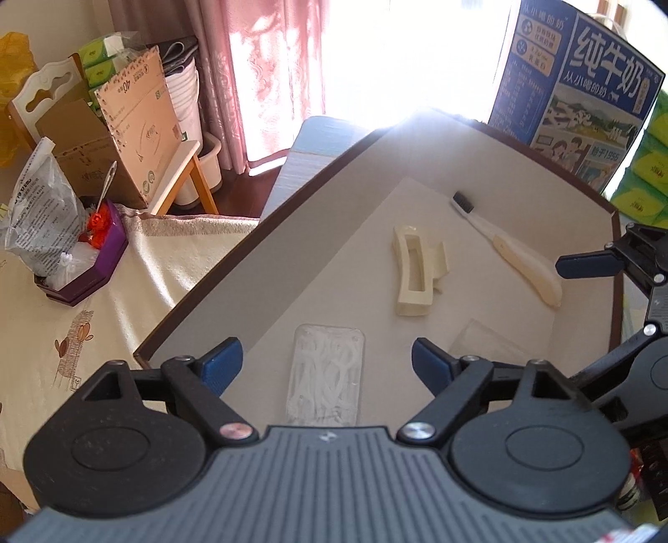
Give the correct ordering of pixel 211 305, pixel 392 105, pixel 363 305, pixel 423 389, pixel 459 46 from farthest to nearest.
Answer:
pixel 392 105, pixel 459 46, pixel 363 305, pixel 423 389, pixel 211 305

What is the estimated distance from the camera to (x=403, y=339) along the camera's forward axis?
272 millimetres

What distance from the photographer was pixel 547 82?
22.7 cm

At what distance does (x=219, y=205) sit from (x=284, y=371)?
1.330 metres

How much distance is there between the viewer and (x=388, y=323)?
28.1cm

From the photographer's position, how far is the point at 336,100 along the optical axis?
1309mm

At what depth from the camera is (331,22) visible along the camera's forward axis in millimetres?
969

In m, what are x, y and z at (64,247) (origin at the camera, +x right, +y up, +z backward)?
(-0.705, 0.050, -0.605)

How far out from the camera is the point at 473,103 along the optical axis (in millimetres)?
1270

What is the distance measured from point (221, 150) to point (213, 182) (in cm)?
16.8

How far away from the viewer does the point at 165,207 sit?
0.915m

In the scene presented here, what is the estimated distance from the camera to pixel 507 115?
0.316 meters

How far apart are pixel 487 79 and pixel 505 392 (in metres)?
1.574

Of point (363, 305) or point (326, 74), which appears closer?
point (363, 305)

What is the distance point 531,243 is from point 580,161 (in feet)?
0.528

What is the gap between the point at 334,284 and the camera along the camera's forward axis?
304 mm

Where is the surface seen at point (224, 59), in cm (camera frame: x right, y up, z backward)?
(-43.4, 86.4, -103.5)

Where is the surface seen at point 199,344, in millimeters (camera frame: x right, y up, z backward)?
(-84, -50, -185)

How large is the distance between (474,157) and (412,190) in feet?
0.309

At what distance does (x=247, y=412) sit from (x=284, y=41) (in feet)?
4.408

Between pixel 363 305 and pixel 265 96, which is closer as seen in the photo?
pixel 363 305

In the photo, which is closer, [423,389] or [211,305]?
[211,305]

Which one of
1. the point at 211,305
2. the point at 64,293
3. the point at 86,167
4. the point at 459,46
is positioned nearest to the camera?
the point at 211,305
